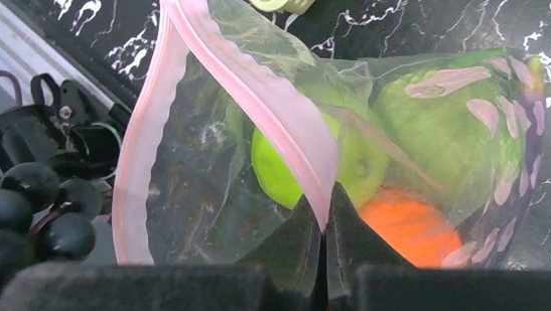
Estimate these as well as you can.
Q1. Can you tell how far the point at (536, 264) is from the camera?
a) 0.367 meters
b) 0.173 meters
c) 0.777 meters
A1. a)

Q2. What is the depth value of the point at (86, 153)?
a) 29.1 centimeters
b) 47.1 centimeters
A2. b)

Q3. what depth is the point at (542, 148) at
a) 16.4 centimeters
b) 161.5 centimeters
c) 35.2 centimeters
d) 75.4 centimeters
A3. c)

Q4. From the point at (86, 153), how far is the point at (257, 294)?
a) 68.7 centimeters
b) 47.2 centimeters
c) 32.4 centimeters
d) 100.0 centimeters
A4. b)

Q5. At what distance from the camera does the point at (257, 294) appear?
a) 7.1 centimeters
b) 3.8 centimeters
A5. b)

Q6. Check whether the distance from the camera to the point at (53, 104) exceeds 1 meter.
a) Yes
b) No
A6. b)

